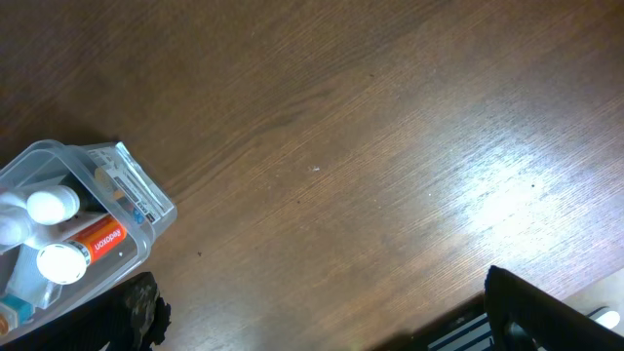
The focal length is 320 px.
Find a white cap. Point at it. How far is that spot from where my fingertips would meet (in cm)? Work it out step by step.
Where the fingertips would meet: at (308, 290), depth ~ 9.5 cm
White cap: at (53, 204), depth ~ 25.2 cm
Forward = object depth - fingertip depth = 25.2 - 9.5 = 15.7 cm
Right of the fingertips ~ -20.6 cm
Down from the fingertips ~ -1.1 cm
Distance = sqrt(forward**2 + right**2 + down**2) = sqrt(15.7**2 + (-20.6)**2 + (-1.1)**2) = 25.9 cm
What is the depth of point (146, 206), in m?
0.318
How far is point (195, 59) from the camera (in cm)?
33.4
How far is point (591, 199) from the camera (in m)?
0.363
